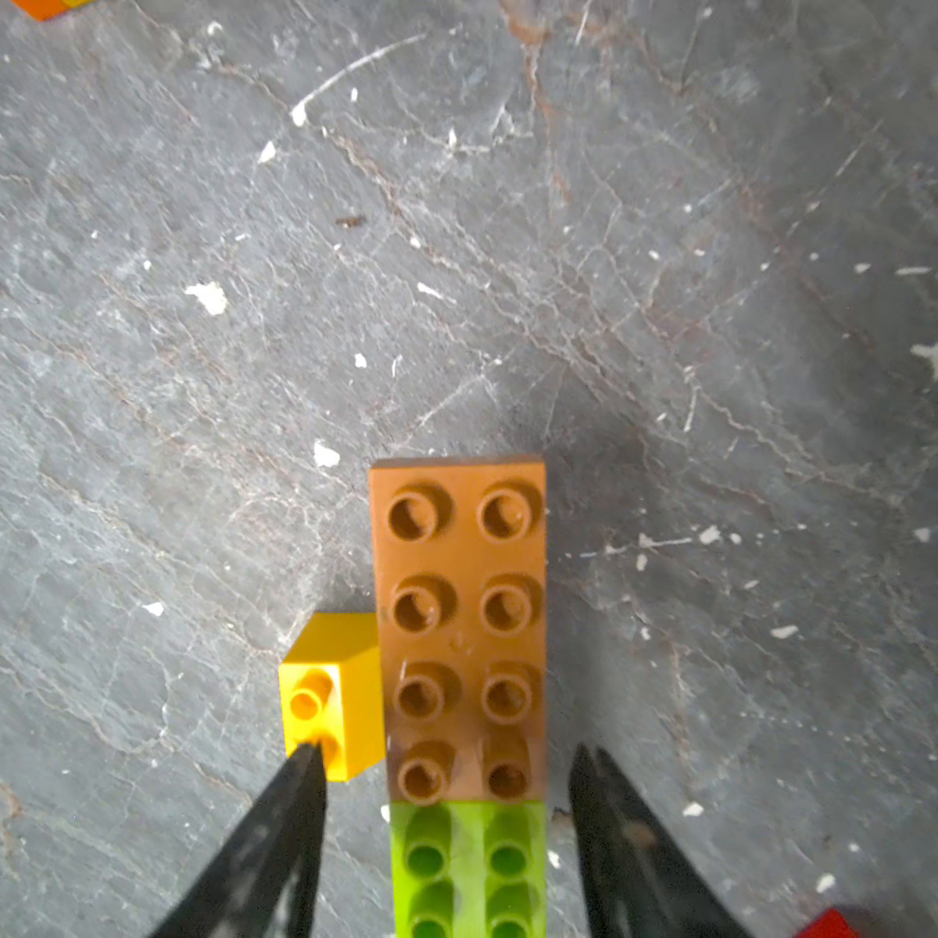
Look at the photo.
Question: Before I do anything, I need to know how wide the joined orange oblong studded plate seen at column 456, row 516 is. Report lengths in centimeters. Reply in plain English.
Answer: About 3.0 cm, judging by the image.

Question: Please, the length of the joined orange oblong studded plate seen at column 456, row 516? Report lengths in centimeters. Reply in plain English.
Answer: Best guess, 6.2 cm.

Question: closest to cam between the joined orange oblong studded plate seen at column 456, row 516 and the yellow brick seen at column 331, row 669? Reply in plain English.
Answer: The joined orange oblong studded plate.

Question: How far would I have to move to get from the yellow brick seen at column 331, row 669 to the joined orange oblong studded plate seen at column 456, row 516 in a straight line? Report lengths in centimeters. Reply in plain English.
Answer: They're about 6.5 cm apart.

